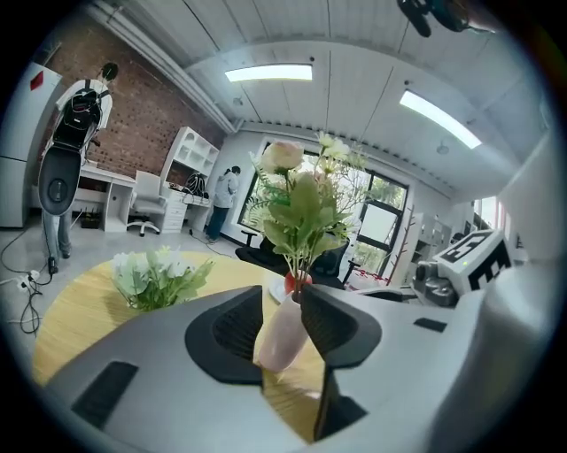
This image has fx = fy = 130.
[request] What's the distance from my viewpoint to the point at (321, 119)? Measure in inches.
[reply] 79 inches.
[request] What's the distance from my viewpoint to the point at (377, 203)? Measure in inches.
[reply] 97 inches.
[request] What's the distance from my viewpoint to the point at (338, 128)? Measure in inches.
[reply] 82 inches.
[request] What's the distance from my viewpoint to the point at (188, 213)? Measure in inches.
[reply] 103 inches.
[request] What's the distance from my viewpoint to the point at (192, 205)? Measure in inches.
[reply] 104 inches.
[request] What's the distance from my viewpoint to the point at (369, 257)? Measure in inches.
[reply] 98 inches.
